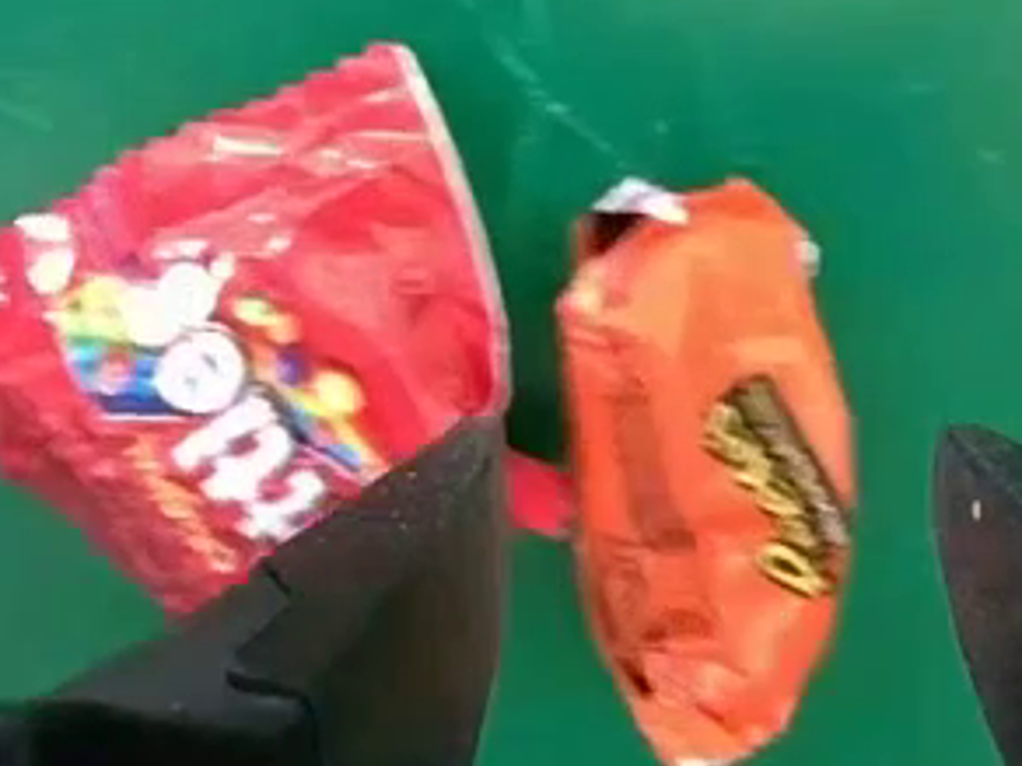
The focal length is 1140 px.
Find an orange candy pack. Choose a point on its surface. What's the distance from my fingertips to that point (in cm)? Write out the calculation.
Where the fingertips would meet: pixel (727, 471), depth ~ 11.0 cm
Orange candy pack: pixel (708, 421), depth ~ 13.2 cm
Ahead = object depth - fingertip depth = 13.2 - 11.0 = 2.2 cm
Right of the fingertips ~ 0.0 cm
Down from the fingertips ~ -0.2 cm
Total distance = sqrt(ahead**2 + right**2 + down**2) = sqrt(2.2**2 + 0.0**2 + (-0.2)**2) = 2.2 cm
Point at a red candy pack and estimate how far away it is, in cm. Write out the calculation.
Pixel: (204, 344)
Edges: (0, 470), (470, 206)
Apparent size = sqrt((470 - 0)**2 + (470 - 206)**2) = 539 px
Real size ~ 6.7 cm
Depth = focal length * real size / apparent size = 1140 * 6.7 / 539 = 14.2 cm
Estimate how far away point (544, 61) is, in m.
0.144
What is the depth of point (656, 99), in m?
0.147
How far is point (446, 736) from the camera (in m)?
0.085
